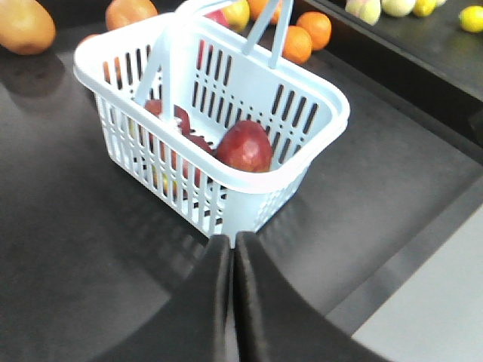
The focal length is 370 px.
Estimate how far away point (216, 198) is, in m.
0.37
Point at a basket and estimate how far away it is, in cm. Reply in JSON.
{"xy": [212, 65], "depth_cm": 50.8}
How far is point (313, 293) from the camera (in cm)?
40.8
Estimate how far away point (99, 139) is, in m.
0.53
